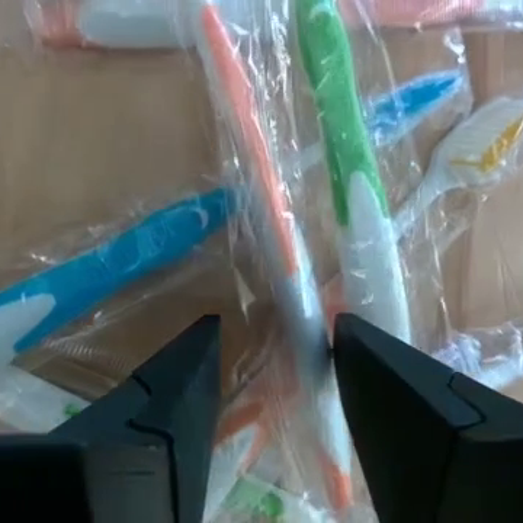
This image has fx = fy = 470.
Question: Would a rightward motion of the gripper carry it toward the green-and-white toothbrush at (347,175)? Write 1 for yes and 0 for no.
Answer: 1

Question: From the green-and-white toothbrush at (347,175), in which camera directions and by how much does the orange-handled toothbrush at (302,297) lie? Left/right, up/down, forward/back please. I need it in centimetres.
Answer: left: 1.1 cm, then down: 2.8 cm, then back: 0.4 cm

